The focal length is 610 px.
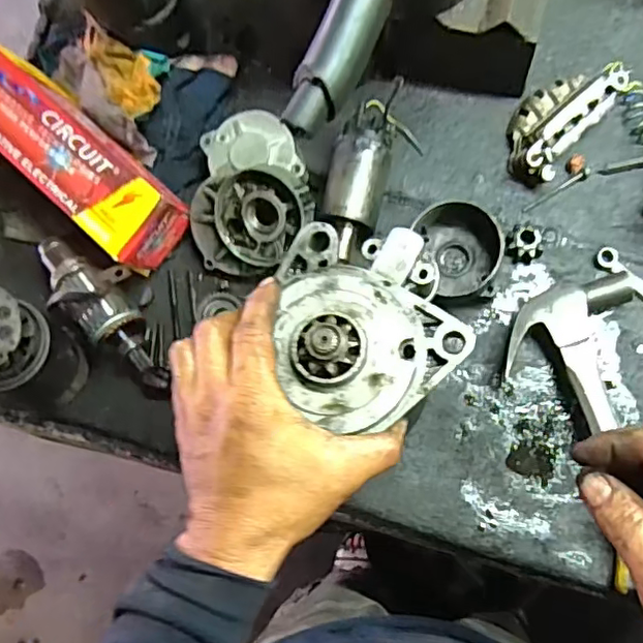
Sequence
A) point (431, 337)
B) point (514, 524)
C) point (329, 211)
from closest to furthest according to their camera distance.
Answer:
point (431, 337), point (514, 524), point (329, 211)

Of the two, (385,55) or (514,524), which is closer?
(514,524)

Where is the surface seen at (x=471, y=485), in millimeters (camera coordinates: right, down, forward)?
(131, 143, 510)

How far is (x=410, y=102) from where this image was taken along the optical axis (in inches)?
23.82

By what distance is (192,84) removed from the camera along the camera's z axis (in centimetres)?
61.1

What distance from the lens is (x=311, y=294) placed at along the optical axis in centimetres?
37.7

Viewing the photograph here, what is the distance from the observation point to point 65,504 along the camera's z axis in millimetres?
1413

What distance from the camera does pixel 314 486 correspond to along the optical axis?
0.325 metres

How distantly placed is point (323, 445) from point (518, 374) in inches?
10.44

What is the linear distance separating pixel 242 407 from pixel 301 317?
0.076 m

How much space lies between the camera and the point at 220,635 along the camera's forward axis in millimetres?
305

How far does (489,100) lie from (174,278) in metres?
0.335

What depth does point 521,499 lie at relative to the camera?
500 mm

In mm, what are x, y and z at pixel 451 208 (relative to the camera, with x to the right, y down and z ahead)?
(114, -95, 549)

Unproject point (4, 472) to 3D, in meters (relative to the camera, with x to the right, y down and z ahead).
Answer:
(-0.727, 0.356, 1.421)

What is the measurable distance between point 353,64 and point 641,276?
33.6cm

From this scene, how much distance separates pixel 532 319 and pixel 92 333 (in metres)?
0.379

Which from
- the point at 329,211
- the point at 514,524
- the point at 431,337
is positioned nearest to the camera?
the point at 431,337

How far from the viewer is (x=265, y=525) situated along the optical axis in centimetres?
32.0

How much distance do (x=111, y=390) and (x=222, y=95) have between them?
294 mm

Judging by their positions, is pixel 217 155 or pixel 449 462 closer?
pixel 449 462

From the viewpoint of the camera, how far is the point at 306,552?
1.215m
